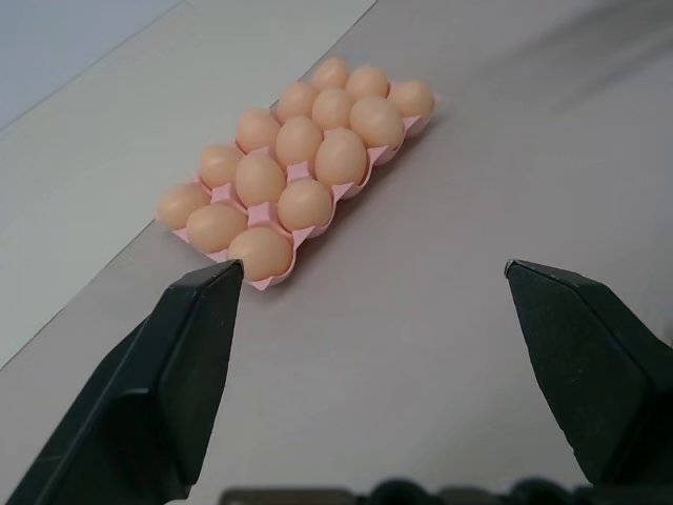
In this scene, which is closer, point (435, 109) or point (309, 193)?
point (309, 193)

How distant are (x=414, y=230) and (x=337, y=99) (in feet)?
0.442

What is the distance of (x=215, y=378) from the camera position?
81 mm

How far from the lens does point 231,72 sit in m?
0.510

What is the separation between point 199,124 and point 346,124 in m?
0.198

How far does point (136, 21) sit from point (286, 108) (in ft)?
1.485

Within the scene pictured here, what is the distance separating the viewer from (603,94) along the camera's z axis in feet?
1.107

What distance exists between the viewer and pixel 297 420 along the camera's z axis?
23.4 cm

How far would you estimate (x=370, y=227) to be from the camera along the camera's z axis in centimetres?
31.3

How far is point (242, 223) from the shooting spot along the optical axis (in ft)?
1.001

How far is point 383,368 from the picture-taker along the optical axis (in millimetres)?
241

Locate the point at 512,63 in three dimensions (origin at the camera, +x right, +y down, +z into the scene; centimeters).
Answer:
(16.8, -18.6, 39.3)

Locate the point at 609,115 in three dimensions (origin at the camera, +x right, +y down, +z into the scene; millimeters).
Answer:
(214, -112, 321)

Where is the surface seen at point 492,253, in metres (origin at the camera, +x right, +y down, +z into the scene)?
(0.102, -0.002, 0.271)

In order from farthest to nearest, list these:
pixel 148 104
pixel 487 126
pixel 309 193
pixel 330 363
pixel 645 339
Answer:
1. pixel 148 104
2. pixel 487 126
3. pixel 309 193
4. pixel 330 363
5. pixel 645 339

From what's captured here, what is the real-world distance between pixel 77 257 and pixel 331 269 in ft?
0.783

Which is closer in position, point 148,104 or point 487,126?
point 487,126

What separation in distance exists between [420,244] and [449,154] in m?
0.097

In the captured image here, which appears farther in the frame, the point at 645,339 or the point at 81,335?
the point at 81,335

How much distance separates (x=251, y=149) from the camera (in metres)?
0.353

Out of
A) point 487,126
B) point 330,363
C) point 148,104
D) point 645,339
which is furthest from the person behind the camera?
point 148,104

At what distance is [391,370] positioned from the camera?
0.785 feet

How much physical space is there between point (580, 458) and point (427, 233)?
0.228m
